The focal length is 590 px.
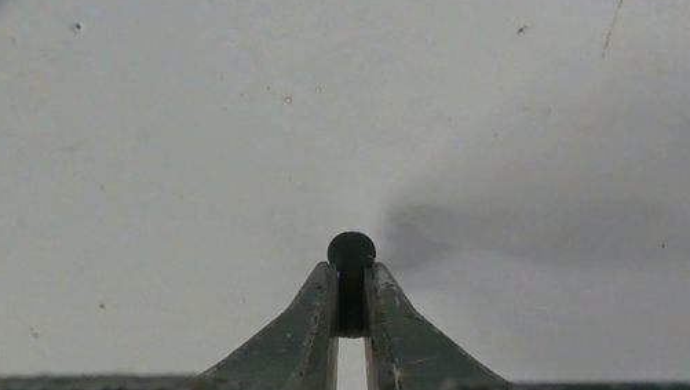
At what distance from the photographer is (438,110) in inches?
6.48

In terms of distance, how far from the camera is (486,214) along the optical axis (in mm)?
174

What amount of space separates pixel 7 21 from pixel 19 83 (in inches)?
0.58

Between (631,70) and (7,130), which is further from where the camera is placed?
(631,70)

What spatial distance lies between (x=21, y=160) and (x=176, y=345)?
6.5 centimetres

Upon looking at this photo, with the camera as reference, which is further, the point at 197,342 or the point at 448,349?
the point at 197,342

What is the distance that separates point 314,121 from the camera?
0.525 feet

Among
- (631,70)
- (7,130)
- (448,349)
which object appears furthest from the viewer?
(631,70)

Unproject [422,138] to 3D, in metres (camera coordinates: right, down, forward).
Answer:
(0.022, -0.016, 0.166)

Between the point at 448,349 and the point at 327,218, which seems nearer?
the point at 448,349

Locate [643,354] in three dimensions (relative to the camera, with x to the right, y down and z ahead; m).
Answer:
(0.101, 0.054, 0.196)

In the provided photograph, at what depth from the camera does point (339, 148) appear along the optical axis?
16.3 cm

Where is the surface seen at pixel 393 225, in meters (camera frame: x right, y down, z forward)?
(0.014, 0.009, 0.171)

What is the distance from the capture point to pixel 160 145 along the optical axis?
0.510 feet

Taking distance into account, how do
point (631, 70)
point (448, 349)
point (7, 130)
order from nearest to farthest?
point (448, 349), point (7, 130), point (631, 70)

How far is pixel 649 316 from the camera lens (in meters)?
0.193

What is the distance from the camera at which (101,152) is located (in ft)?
0.504

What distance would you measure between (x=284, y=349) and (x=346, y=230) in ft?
0.268

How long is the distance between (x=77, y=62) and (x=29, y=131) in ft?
0.071

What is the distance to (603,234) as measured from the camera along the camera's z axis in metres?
0.182

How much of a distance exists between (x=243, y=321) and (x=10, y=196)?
0.070 meters

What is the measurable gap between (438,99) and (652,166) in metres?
0.072

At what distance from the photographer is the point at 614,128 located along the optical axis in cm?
17.4
